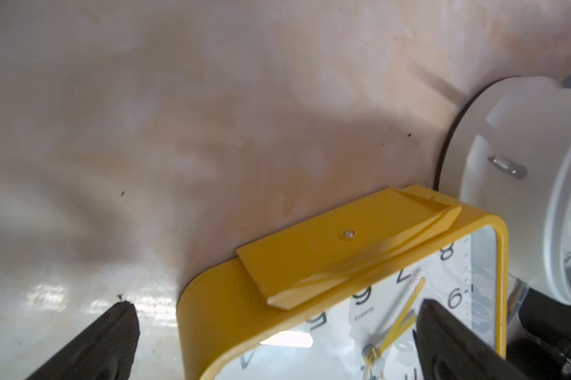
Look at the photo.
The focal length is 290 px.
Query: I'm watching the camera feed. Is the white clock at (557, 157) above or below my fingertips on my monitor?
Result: Above
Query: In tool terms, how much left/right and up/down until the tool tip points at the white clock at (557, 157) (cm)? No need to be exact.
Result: Right by 13 cm / up by 3 cm
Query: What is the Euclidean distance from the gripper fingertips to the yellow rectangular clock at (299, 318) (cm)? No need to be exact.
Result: About 1 cm
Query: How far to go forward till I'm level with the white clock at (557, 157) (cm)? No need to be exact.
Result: About 5 cm
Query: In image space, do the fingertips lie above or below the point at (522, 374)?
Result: Above
